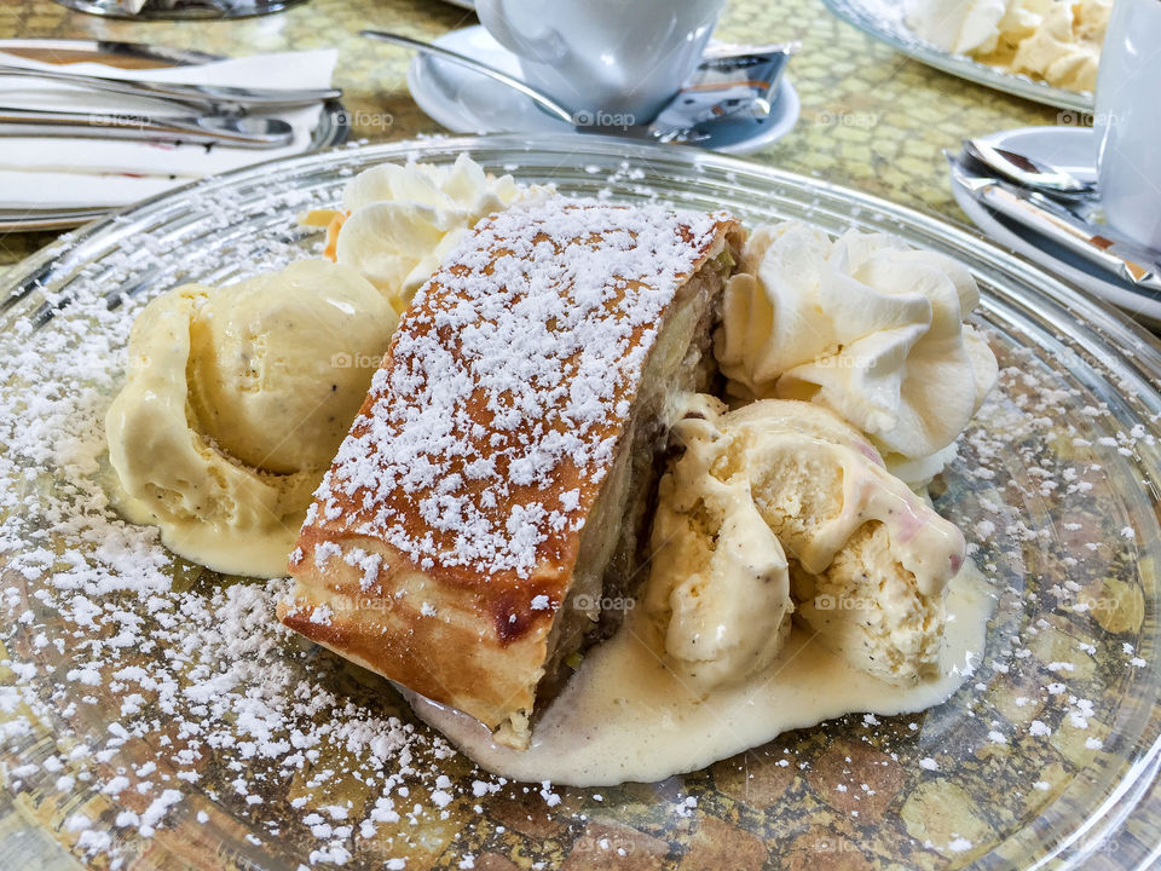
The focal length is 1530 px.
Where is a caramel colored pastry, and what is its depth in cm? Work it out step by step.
Pixel: (510, 454)
Opposite edges: (390, 676), (646, 207)
Span in the image = √((646 − 390)² + (676 − 207)²) = 534 px
Physical span ≈ 11.0 cm
Depth = focal length × physical span ÷ span in the image = 1530 × 11.0 ÷ 534 = 31.5 cm
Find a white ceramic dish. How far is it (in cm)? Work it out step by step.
Pixel: (524, 116)
Opposite edges: (408, 80), (789, 131)
Span in the image = √((789 − 408)² + (131 − 80)²) = 384 px
Physical span ≈ 12.7 cm
Depth = focal length × physical span ÷ span in the image = 1530 × 12.7 ÷ 384 = 50.6 cm
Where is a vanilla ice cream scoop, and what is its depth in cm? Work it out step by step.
Pixel: (243, 408)
Opposite edges: (163, 538), (330, 263)
Span in the image = √((330 − 163)² + (538 − 263)²) = 322 px
Physical span ≈ 7.3 cm
Depth = focal length × physical span ÷ span in the image = 1530 × 7.3 ÷ 322 = 34.7 cm
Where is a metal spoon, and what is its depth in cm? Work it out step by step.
Pixel: (1029, 172)
Opposite edges: (964, 145), (1091, 195)
Span in the image = √((1091 − 964)² + (195 − 145)²) = 136 px
Physical span ≈ 4.2 cm
Depth = focal length × physical span ÷ span in the image = 1530 × 4.2 ÷ 136 = 47.2 cm
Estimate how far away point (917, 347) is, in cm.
36.1
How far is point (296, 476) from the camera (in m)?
0.353
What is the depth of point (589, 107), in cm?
50.1
